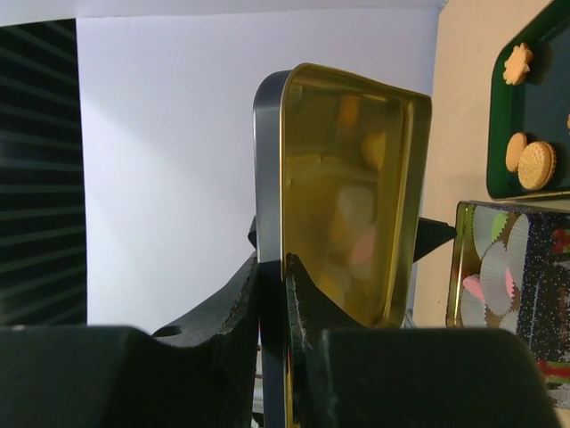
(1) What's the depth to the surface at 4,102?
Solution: 1871 mm
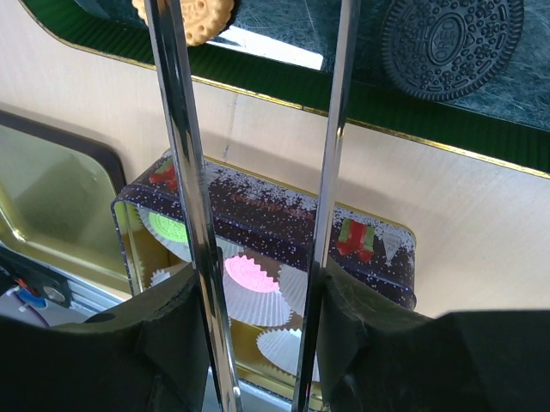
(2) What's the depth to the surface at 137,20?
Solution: 165 mm
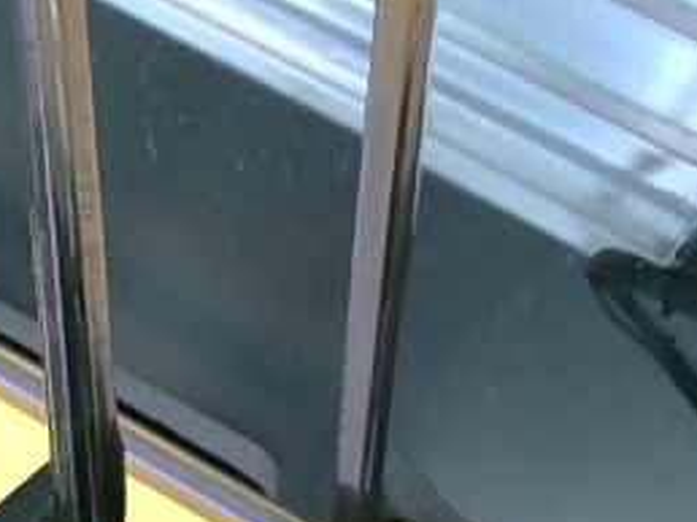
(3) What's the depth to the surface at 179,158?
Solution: 331 mm
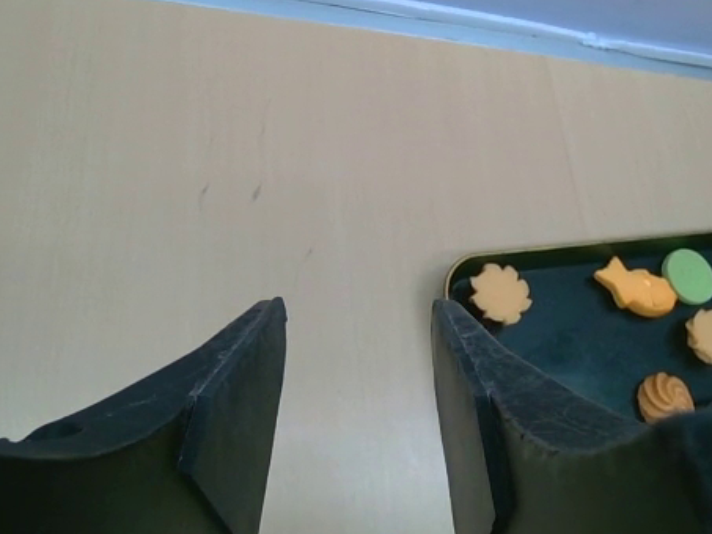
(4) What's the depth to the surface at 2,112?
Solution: 392 mm
